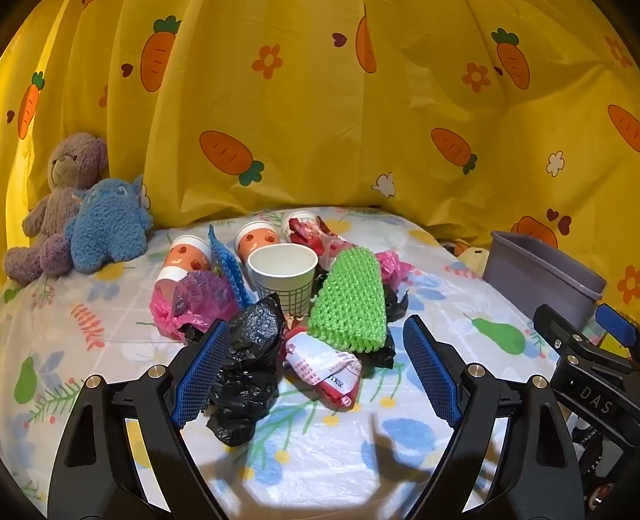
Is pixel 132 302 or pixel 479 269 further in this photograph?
pixel 479 269

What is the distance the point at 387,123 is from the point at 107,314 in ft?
1.983

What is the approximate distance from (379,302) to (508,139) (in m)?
0.668

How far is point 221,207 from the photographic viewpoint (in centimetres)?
50.4

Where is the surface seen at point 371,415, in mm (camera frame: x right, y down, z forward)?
(42, 127, 173)

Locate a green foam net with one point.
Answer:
(350,300)

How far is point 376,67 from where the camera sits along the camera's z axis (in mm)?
367

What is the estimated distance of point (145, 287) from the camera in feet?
0.994

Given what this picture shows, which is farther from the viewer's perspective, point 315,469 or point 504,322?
point 504,322

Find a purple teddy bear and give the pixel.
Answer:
(60, 199)

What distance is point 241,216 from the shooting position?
1.740 ft

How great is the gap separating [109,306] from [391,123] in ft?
2.038

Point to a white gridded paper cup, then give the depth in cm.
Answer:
(284,274), 23.6 cm

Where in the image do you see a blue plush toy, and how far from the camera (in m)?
[108, 230], 0.328 m

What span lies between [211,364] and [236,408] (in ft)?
0.330

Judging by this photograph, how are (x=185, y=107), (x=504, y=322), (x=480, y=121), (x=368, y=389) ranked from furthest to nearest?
(x=480, y=121)
(x=185, y=107)
(x=504, y=322)
(x=368, y=389)

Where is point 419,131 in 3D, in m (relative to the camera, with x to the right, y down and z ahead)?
(0.247, -0.316, 0.524)

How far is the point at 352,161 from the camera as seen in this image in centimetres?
46.8

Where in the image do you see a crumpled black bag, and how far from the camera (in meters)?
[246, 364], 0.162 meters

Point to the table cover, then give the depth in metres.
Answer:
(320, 454), 0.142 metres

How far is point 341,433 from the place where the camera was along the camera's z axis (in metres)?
0.158

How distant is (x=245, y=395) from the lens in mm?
162

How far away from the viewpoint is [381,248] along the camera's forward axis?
42.2 cm
